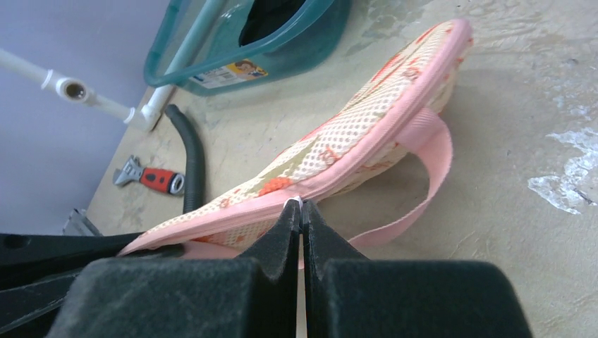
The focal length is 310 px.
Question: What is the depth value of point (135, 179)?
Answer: Around 0.55 m

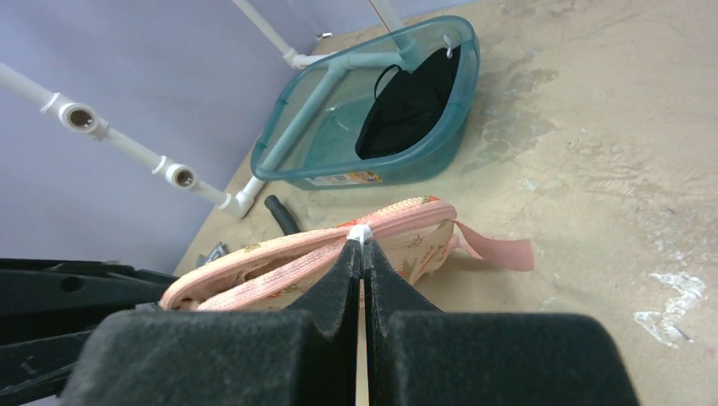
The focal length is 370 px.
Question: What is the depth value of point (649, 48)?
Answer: Around 0.40 m

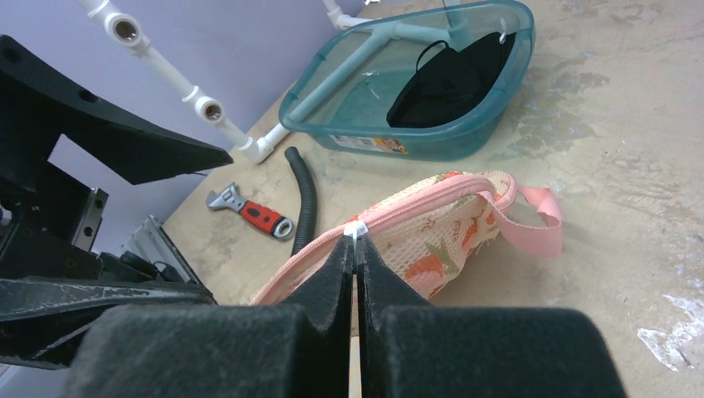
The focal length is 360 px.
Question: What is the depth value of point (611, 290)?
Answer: Around 0.31 m

